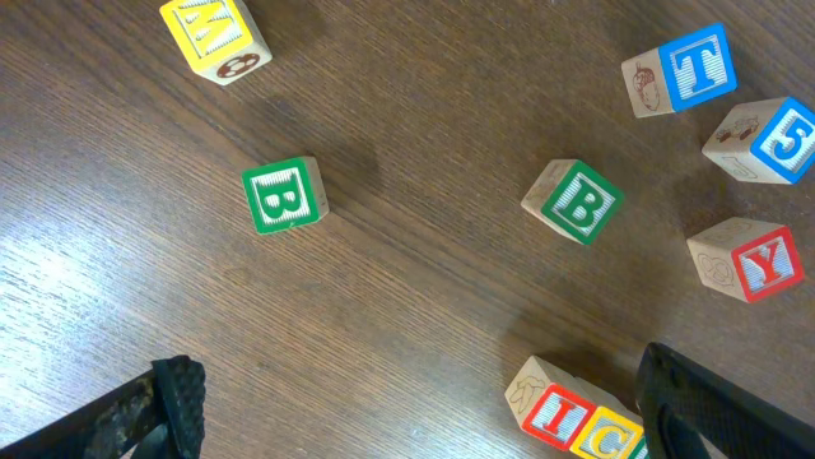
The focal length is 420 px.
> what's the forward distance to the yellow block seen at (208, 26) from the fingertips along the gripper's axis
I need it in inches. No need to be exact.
5 in.
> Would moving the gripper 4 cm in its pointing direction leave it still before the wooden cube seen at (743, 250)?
Yes.
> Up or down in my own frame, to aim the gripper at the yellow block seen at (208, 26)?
Up.
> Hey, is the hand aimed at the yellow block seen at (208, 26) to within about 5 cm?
No.
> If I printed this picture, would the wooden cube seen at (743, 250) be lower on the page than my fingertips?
No.
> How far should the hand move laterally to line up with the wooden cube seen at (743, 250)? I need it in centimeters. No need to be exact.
Right 16 cm.
